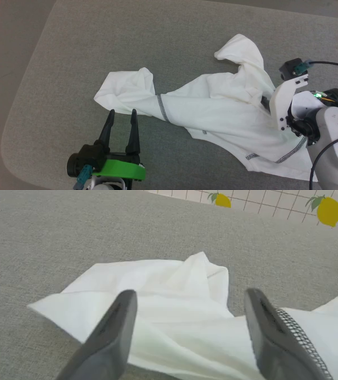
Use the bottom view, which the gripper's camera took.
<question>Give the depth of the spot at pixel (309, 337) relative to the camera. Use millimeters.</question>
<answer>148 mm from the camera.</answer>
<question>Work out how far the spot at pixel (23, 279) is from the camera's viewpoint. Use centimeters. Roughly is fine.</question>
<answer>23 cm, roughly.</answer>
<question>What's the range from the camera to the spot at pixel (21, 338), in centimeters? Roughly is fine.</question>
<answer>19 cm.</answer>
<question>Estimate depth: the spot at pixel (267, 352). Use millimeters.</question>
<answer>It's roughly 80 mm from the lens.</answer>
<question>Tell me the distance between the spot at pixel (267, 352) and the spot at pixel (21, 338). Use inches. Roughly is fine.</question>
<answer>Around 7 in.</answer>
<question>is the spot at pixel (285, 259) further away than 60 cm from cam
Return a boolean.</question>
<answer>False</answer>
